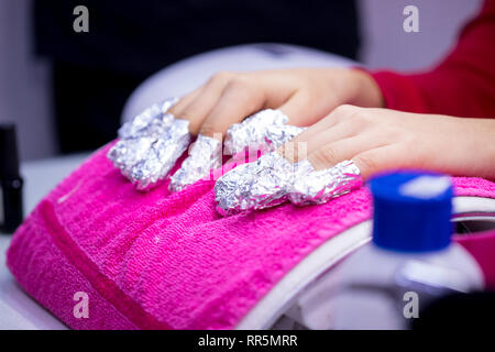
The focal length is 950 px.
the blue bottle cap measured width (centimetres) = 4.1
